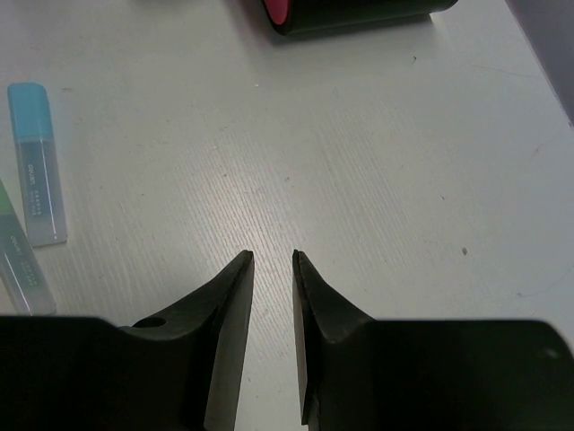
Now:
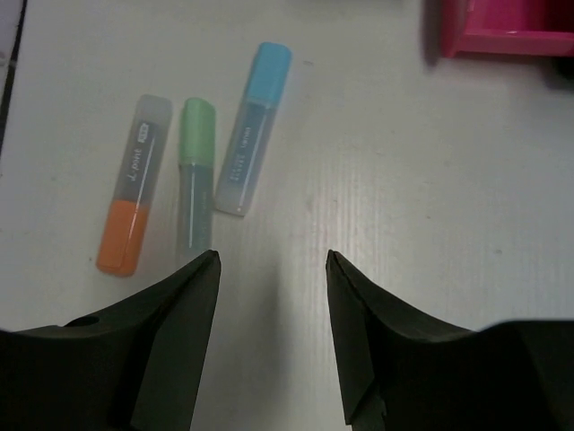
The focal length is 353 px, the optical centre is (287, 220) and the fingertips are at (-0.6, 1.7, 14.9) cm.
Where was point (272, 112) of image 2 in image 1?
[49, 143]
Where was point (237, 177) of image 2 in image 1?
[39, 211]
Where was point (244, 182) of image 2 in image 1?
[50, 213]
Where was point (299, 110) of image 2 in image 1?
[77, 133]
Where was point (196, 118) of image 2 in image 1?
out of view
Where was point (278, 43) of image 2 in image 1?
[25, 81]
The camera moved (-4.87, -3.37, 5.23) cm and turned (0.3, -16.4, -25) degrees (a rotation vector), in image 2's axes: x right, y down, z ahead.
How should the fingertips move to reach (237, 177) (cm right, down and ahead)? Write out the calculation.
Same point in image 1: (39, 211)
Lens distortion: small
Corrected for the turn = (39, 211) rotated by (-0.3, 16.4, 25) degrees = (187, 144)
Parallax in x = 187 - 237 = -50 px
Pixels from centre = 187 - 287 = -100 px
Depth = (focal length · move right - pixels from centre · move ahead) / parallax = (353 · (-4.87) - (-100) · 5.23) / (-50) = (-1719.11 - (-523)) / (-50) = -1196.11 / (-50) = 23.9 cm
Right of the camera = (x - centre x) · depth / focal length = (237 - 287) · 23.9 / 353 = -3.4 cm
Down from the camera = (y - centre y) · depth / focal length = (177 - 220) · 23.9 / 353 = -2.9 cm
From the fingertips = (right, down, depth) - fingertips = (-3.4, -2.9, 23.9) - (-0.6, 1.7, 14.9) = (-2.8, -4.6, 9.0) cm
Is that point where the fingertips would close? no
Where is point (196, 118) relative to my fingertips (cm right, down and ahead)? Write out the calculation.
Same point in image 1: out of view, so can't triangulate
Depth ≈ 22.6 cm
Right of the camera = (x - centre x) · depth / focal length = (196 - 287) · 22.6 / 353 = -5.8 cm
Down from the camera = (y - centre y) · depth / focal length = (118 - 220) · 22.6 / 353 = -6.5 cm
From the fingertips = (right, down, depth) - fingertips = (-5.8, -6.5, 22.6) - (-0.6, 1.7, 14.9) = (-5.2, -8.2, 7.7) cm
Is that point where the fingertips would close? no
